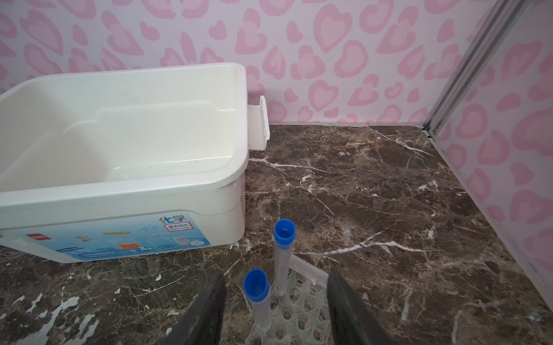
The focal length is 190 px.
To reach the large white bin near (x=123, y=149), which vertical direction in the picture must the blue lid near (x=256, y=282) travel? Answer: up
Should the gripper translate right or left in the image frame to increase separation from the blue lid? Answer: right
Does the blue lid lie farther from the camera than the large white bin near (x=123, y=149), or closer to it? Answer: closer
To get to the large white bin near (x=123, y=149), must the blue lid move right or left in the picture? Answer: left
